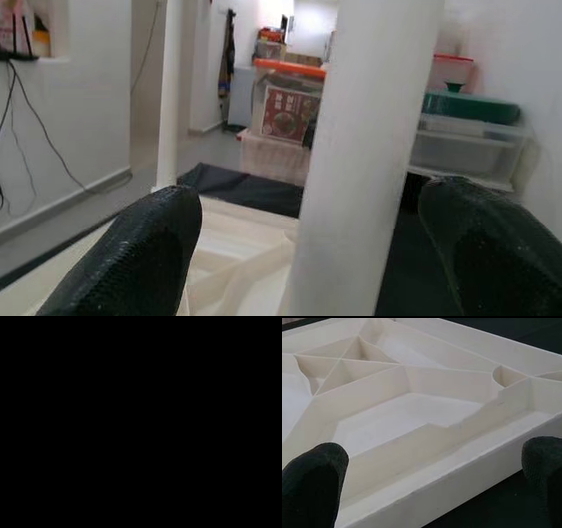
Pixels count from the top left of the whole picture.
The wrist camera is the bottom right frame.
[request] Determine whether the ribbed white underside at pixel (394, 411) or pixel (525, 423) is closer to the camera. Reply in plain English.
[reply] Comparing the ribbed white underside at pixel (394, 411) and pixel (525, 423), the smaller distance from the camera belongs to pixel (525, 423).
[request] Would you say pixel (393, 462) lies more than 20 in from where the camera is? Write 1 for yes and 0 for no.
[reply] 0
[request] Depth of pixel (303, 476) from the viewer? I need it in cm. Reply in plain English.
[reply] Looking through the camera, pixel (303, 476) is about 7.3 cm away.
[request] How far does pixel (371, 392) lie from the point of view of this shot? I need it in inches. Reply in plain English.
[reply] The distance from the camera to pixel (371, 392) is 12.0 in.
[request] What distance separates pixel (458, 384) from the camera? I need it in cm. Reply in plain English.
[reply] The estimated depth of pixel (458, 384) from the camera is 28.5 cm.
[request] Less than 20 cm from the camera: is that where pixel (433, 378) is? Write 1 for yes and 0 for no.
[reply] 0
